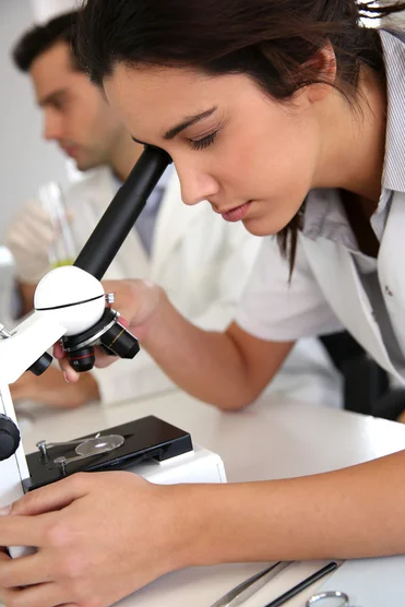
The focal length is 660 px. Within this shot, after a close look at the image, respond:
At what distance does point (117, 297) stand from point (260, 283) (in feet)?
1.06

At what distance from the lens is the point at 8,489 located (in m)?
0.74

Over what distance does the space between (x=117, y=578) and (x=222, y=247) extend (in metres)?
1.15

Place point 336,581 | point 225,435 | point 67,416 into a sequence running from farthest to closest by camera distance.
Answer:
point 67,416, point 225,435, point 336,581

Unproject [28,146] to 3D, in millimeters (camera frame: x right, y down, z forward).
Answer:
(-813, -733, 3081)

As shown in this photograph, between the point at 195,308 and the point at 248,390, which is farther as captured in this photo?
the point at 195,308

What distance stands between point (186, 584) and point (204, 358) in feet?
1.88

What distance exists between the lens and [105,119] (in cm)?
192

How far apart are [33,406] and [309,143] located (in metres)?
0.93

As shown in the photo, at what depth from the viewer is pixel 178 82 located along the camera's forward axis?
29.1 inches

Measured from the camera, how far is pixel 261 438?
1069 mm

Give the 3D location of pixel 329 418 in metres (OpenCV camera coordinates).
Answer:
(0.21, 0.19, 1.10)

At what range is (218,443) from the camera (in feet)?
3.52

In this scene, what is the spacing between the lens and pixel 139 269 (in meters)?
1.74

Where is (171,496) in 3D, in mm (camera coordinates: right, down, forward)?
(-32, 202, 686)

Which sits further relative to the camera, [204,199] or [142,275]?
[142,275]

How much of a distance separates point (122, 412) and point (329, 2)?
0.86 metres

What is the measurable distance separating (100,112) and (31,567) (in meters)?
1.51

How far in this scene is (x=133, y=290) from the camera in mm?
1083

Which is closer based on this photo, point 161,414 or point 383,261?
point 383,261

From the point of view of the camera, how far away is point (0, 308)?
2383 mm

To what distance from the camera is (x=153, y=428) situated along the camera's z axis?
863mm

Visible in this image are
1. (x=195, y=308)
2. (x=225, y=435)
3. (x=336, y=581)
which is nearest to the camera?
(x=336, y=581)
